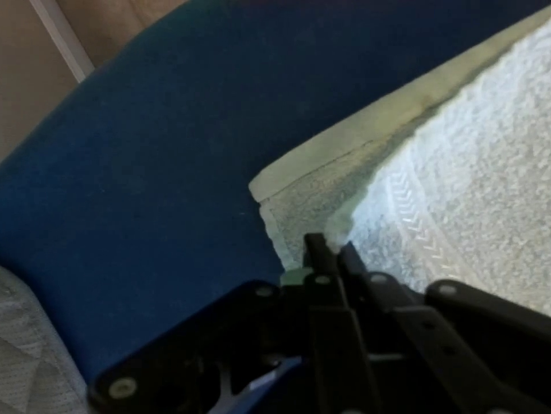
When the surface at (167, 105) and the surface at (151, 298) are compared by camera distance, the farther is the surface at (151, 298).
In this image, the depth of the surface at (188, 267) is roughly 9 in.
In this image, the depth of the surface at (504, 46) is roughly 7 in.
